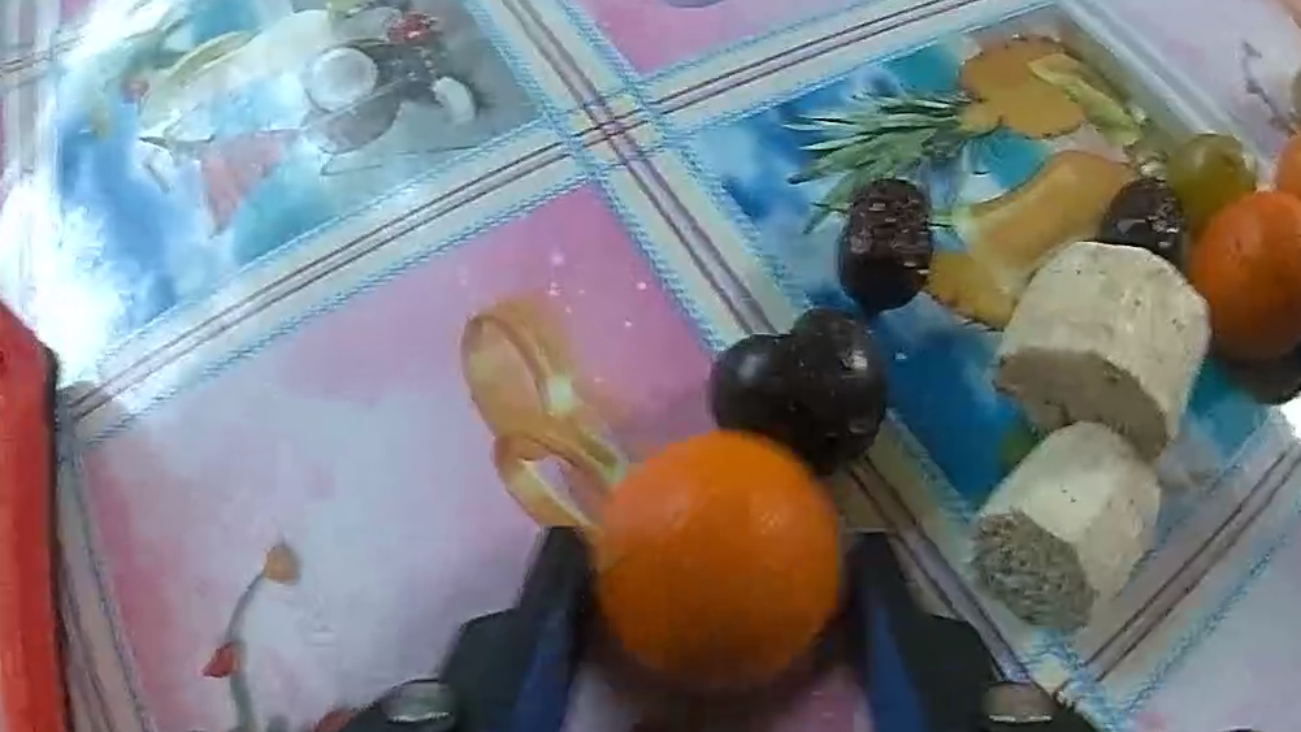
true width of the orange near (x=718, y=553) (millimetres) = 33
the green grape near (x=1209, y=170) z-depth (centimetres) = 15
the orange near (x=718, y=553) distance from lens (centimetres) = 10
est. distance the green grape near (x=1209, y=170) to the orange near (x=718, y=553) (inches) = 5
